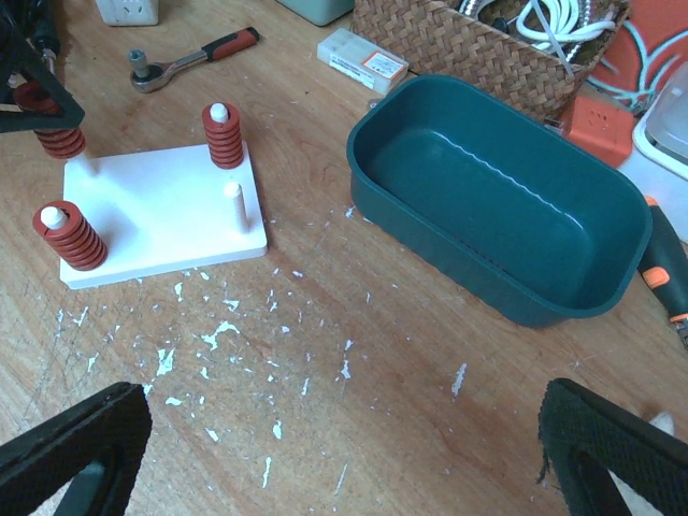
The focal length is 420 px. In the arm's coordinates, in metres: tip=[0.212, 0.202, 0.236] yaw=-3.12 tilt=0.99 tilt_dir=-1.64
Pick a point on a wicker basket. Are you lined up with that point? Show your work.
Wicker basket: pixel (435, 38)
Going straight down, the gripper lands at: (305, 461)
Gap right in the image ≈ 0.117 m
Gap up in the image ≈ 0.396 m
Image right, in the arm's axes = (cos(yaw), sin(yaw)) = (cos(-3.12), sin(-3.12)) = (-1.000, -0.022)
Image up, in the arm's axes = (-sin(yaw), cos(yaw)) = (0.022, -1.000)
Move = gap right × image right + gap up × image up = 0.117 × (-1.000, -0.022) + 0.396 × (0.022, -1.000) = (-0.108, -0.399) m
New position = tip + move = (0.212, 0.202) + (-0.108, -0.399) = (0.104, -0.197) m
Length of the move = √((-0.108)² + (-0.399)²) = 0.413 m
Lined up (within 0.02 m)? 0.413 ≥ 0.02, so no
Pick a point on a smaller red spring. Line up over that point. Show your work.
Smaller red spring: pixel (80, 246)
Going straight down, the gripper lands at: (305, 461)
Gap right in the image ≈ -0.168 m
Gap up in the image ≈ 0.133 m
Image right, in the arm's axes = (cos(yaw), sin(yaw)) = (cos(-3.12), sin(-3.12)) = (-1.000, -0.022)
Image up, in the arm's axes = (-sin(yaw), cos(yaw)) = (0.022, -1.000)
Move = gap right × image right + gap up × image up = -0.168 × (-1.000, -0.022) + 0.133 × (0.022, -1.000) = (0.171, -0.129) m
New position = tip + move = (0.212, 0.202) + (0.171, -0.129) = (0.383, 0.073) m
Length of the move = √(0.171² + (-0.129)²) = 0.214 m
Lined up before the move (within 0.02 m)? 0.214 ≥ 0.02, so no
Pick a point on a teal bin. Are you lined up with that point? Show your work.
Teal bin: pixel (535, 226)
Going straight down, the gripper lands at: (305, 461)
Gap right in the image ≈ 0.212 m
Gap up in the image ≈ 0.205 m
Image right, in the arm's axes = (cos(yaw), sin(yaw)) = (cos(-3.12), sin(-3.12)) = (-1.000, -0.022)
Image up, in the arm's axes = (-sin(yaw), cos(yaw)) = (0.022, -1.000)
Move = gap right × image right + gap up × image up = 0.212 × (-1.000, -0.022) + 0.205 × (0.022, -1.000) = (-0.207, -0.210) m
New position = tip + move = (0.212, 0.202) + (-0.207, -0.210) = (0.005, -0.008) m
Length of the move = √((-0.207)² + (-0.210)²) = 0.295 m
Lined up (within 0.02 m)? 0.295 ≥ 0.02, so no
